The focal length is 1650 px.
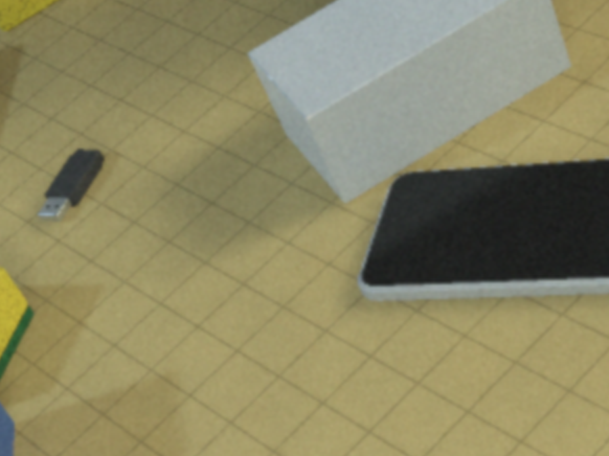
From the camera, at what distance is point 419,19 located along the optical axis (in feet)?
2.381

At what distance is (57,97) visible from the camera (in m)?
0.882

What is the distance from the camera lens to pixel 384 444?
62.7cm

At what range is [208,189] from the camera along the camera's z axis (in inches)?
30.70

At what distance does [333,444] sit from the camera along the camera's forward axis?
63.6 centimetres

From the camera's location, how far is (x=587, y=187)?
67.7 centimetres

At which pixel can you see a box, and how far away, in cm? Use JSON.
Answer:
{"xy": [411, 59], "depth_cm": 71.0}
